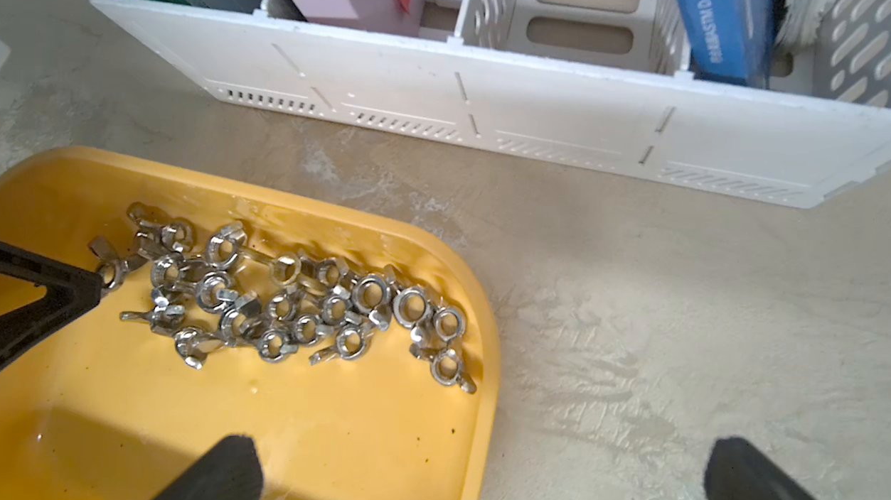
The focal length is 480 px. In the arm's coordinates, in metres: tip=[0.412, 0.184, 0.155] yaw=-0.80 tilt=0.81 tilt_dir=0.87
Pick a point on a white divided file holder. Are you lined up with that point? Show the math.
White divided file holder: at (611, 109)
Where the gripper would land if lowered vertically: (514, 418)
Error right in the image ≈ 0.042 m
Error up in the image ≈ 0.107 m
Image right, in the arm's axes = (cos(yaw), sin(yaw)) = (cos(-0.80), sin(-0.80)) = (0.697, -0.717)
Image up, in the arm's axes = (-sin(yaw), cos(yaw)) = (0.717, 0.697)
Move = error right × image right + error up × image up = 0.042 × (0.697, -0.717) + 0.107 × (0.717, 0.697) = (0.106, 0.044) m
Target = tip + move = (0.412, 0.184) + (0.106, 0.044) = (0.518, 0.228) m
Distance to move = √(0.106² + 0.044²) = 0.115 m
Lined up (within 0.02 m)? 0.115 ≥ 0.02, so no
